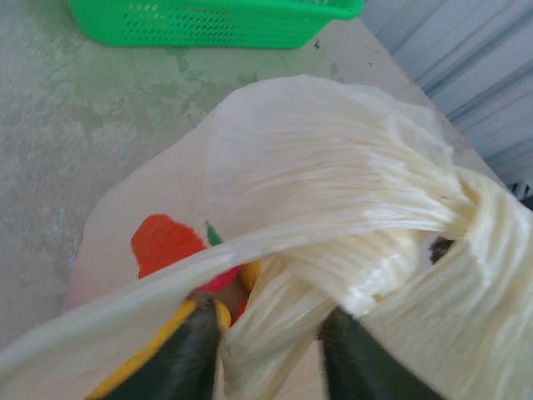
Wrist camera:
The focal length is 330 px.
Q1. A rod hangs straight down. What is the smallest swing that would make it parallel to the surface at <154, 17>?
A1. Approximately 15°

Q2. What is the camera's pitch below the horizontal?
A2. Approximately 56°

